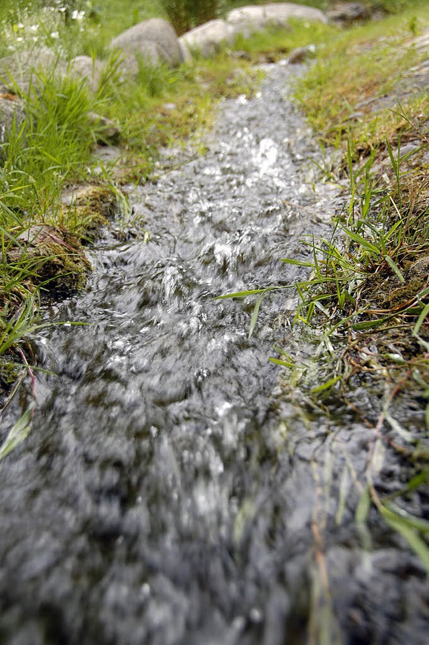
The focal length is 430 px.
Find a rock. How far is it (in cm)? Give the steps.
Pixel: (149, 45)
Endpoints: (111, 47), (178, 42)
Apparent size = sqrt((178 - 111)^2 + (47 - 42)^2) = 67 px
True size: about 35.0 cm
Distance from the camera = focal length * true size / apparent size = 430 * 35.0 / 67 = 224.6 cm
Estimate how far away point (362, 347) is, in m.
0.756
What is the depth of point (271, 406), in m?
0.715
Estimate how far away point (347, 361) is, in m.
0.748
